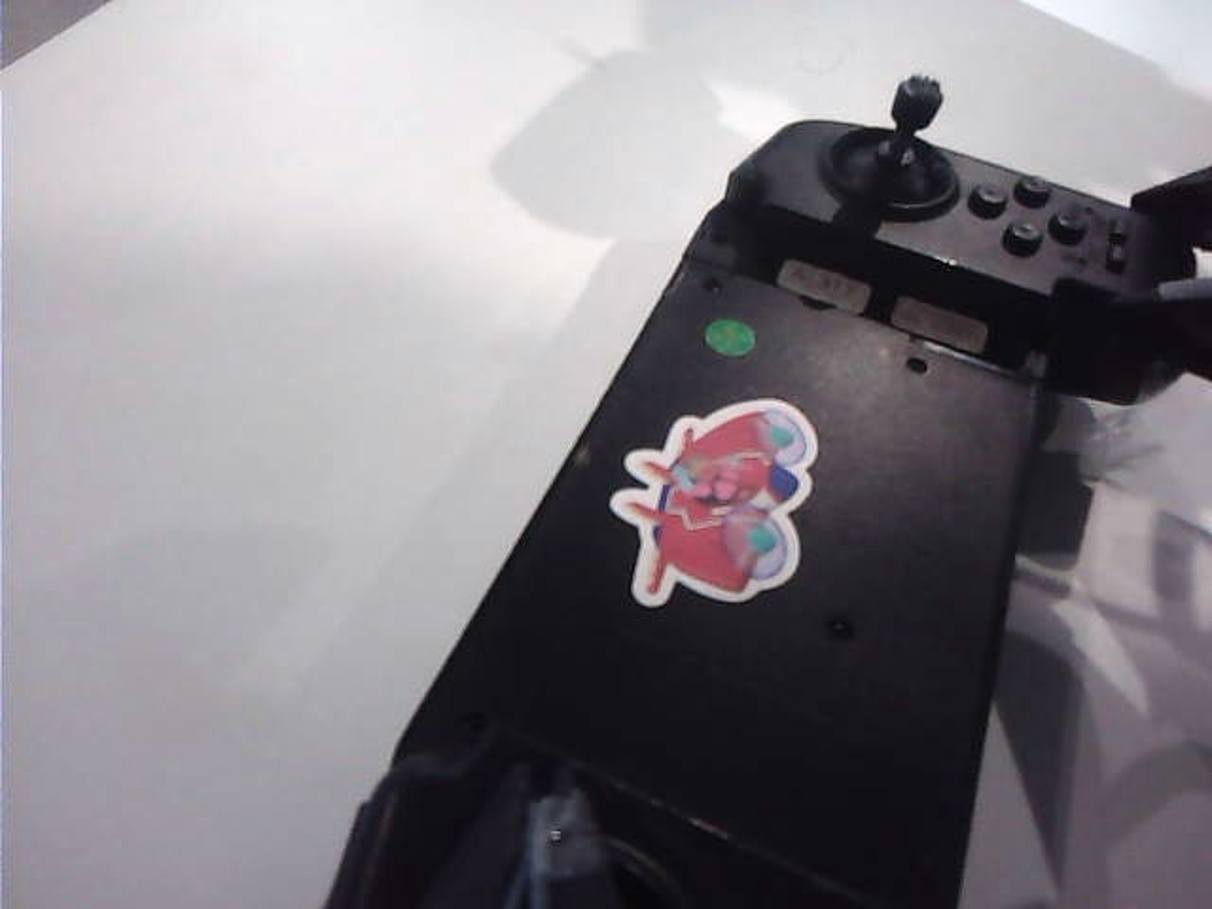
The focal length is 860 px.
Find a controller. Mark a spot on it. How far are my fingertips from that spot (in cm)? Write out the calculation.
Where the fingertips would meet: pixel (538, 801), depth ≈ 9.5 cm
Controller: pixel (712, 690), depth ≈ 12.9 cm
Forward = object depth − fingertip depth = 12.9 − 9.5 = 3.4 cm
Right of the fingertips ≈ 2.3 cm
Down from the fingertips ≈ -0.3 cm
Straight-line distance = √(forward² + right² + down²) = √(3.4² + 2.3² + (-0.3)²) = 4.1 cm
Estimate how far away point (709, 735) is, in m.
0.124
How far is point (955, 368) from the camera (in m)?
0.175
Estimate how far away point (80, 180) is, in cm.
19.4
